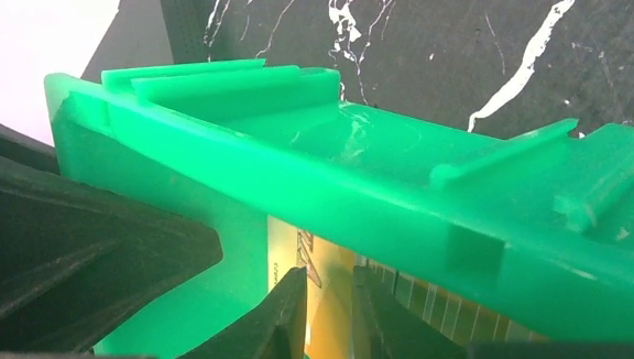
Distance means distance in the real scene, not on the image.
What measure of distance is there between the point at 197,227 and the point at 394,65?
104 millimetres

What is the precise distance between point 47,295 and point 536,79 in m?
0.159

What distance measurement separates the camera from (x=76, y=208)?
125 millimetres

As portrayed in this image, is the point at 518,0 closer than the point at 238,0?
Yes

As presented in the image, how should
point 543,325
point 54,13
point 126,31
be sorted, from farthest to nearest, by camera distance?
point 54,13
point 126,31
point 543,325

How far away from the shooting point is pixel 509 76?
0.533ft

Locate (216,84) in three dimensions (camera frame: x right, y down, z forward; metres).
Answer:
(-0.023, -0.022, 0.114)

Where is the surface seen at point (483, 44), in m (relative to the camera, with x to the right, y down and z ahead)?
(0.059, -0.048, 0.171)

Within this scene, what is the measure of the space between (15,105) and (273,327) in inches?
18.60

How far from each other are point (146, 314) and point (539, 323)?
0.141 metres

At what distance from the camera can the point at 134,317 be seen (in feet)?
0.539

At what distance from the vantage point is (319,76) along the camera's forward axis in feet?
0.450

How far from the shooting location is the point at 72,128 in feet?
0.414

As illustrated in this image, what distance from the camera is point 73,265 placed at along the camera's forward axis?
12.6 cm

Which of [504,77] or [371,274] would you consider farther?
[504,77]

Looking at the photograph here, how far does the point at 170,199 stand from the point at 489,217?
0.376ft

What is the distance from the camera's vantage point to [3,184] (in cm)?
11.0

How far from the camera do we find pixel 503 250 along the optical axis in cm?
6.0

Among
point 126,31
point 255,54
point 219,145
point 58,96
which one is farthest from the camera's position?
point 126,31

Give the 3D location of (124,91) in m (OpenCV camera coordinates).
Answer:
(-0.043, -0.019, 0.109)

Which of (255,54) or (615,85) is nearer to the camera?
(615,85)

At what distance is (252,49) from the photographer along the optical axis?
0.886 ft
